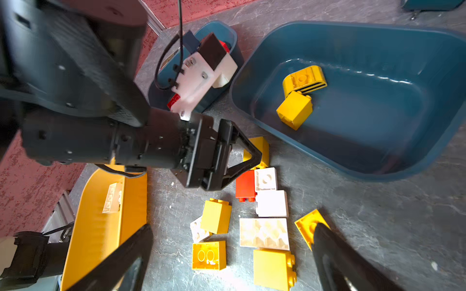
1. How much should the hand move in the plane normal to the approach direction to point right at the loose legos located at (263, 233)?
Right by 4.5 cm and down by 10.7 cm
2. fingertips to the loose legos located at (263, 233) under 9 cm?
Nope
